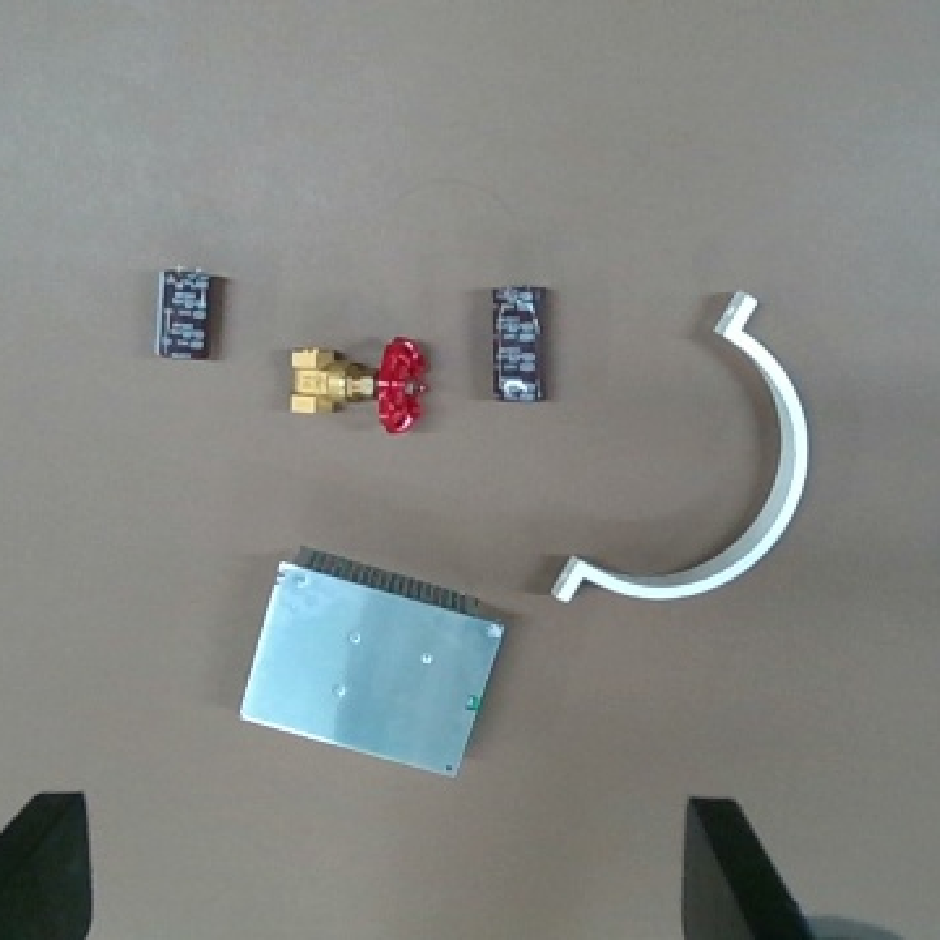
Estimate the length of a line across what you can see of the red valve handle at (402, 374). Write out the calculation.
Real size ~ 5.0 cm
Edges: (402, 338), (402, 432)
Size in pixels = 432 - 338 = 94 px
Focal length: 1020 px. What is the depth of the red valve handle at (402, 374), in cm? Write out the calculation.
Distance from the camera = focal length * real size / size in pixels = 1020 * 5.0 / 94 = 54.3 cm
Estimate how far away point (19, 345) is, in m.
0.574
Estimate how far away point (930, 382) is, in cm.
57.4
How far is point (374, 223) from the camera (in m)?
0.560
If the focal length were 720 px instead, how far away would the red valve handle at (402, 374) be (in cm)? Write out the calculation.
Distance from the camera = focal length * real size / size in pixels = 720 * 5.0 / 94 = 38.3 cm
